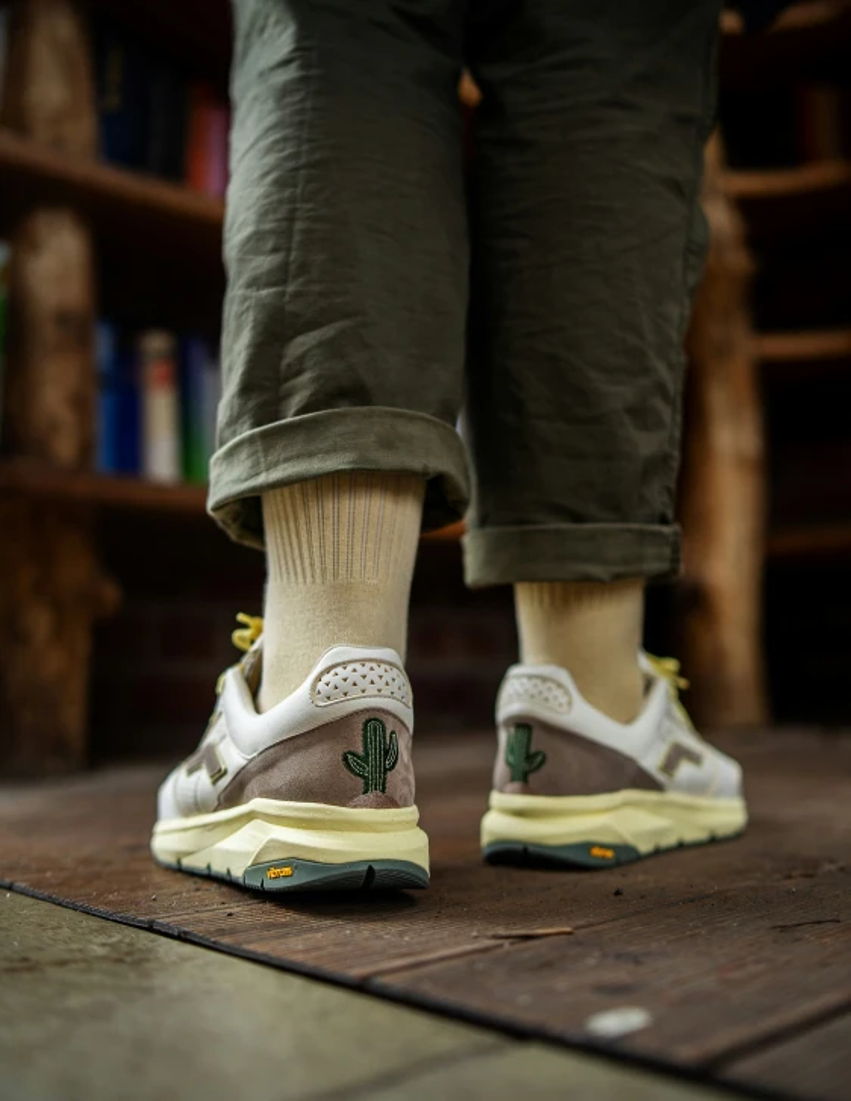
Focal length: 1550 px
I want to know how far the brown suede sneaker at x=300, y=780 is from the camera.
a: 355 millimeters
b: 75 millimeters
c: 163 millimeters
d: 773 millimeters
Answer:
d
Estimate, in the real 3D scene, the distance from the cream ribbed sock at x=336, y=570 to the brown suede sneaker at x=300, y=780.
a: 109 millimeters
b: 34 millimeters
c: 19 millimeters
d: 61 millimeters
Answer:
a
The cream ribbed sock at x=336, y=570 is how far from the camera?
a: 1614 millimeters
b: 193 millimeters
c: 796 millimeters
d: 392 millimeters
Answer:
c
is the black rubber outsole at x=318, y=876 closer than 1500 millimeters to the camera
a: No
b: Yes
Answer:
b
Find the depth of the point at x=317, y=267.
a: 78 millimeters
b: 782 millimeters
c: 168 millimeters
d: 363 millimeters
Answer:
b
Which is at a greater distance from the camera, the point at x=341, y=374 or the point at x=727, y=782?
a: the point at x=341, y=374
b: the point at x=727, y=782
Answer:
b
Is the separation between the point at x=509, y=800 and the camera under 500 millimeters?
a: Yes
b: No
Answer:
b
